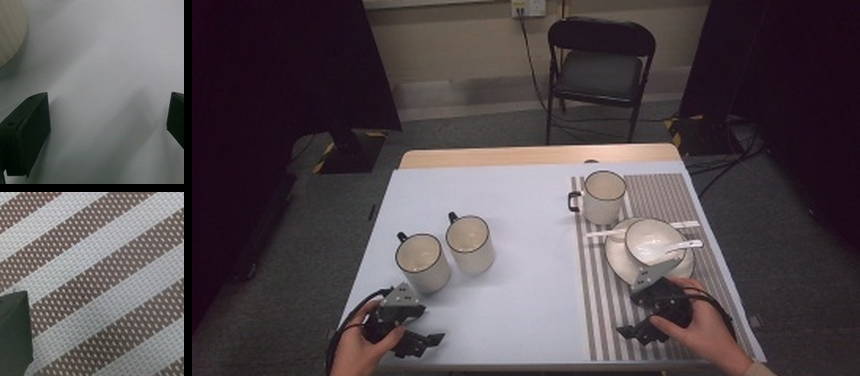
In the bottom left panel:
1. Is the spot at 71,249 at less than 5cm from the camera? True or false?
False
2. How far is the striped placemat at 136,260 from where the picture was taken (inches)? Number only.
4.6
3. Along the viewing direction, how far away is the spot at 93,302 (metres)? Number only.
0.118
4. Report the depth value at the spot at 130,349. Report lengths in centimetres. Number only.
11.0
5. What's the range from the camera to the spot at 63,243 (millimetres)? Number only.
126
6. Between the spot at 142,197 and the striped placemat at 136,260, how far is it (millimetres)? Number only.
26
